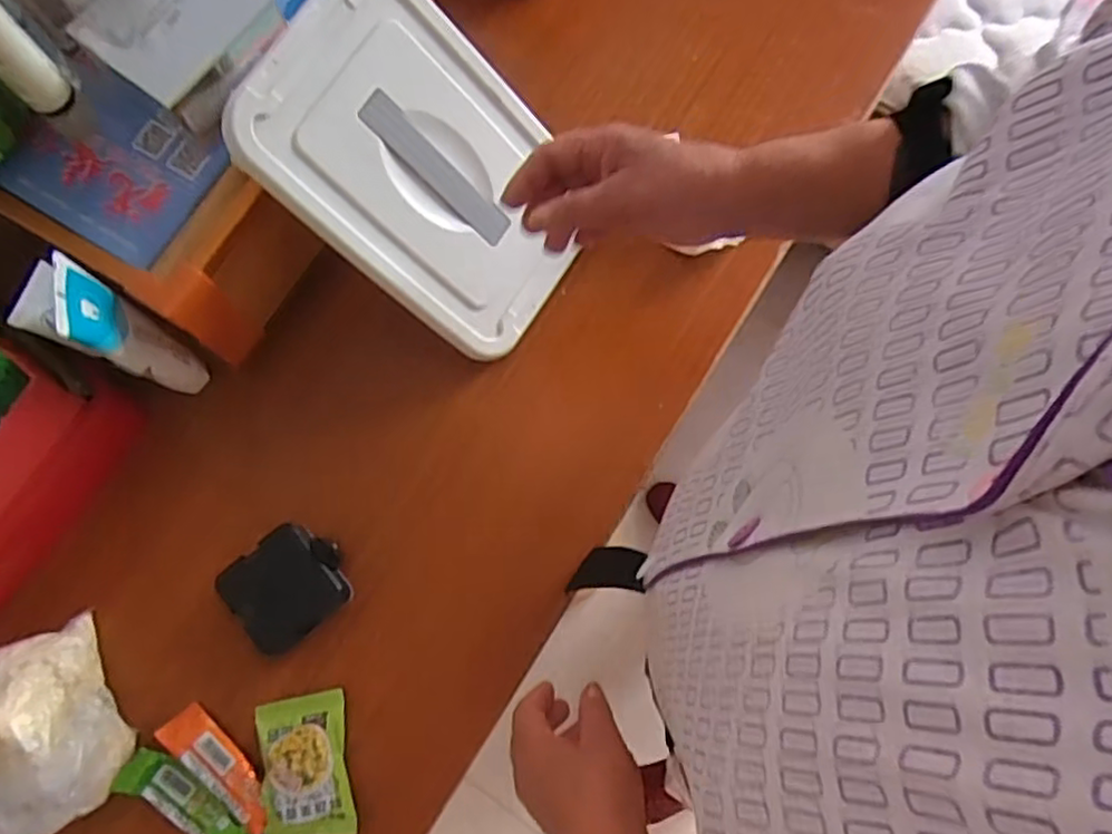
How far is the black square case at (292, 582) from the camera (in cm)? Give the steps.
Edges: (239, 623), (336, 544)
Real span ≈ 9.2 cm
Span in the image = √((336 − 239)² + (623 − 544)²) = 125 px
Focal length ≈ 720 px
Distance = focal length × real span ÷ span in the image = 720 × 9.2 ÷ 125 = 53.0 cm
